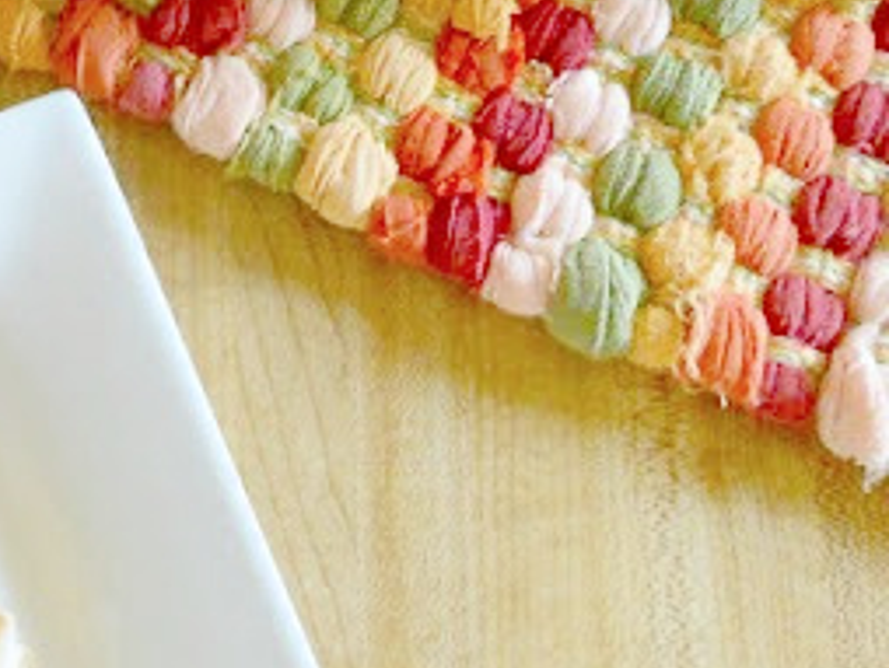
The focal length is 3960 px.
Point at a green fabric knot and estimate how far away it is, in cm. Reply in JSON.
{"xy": [596, 299], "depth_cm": 57.4}
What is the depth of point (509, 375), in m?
0.584
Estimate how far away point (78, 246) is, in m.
0.568
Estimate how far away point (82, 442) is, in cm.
57.0
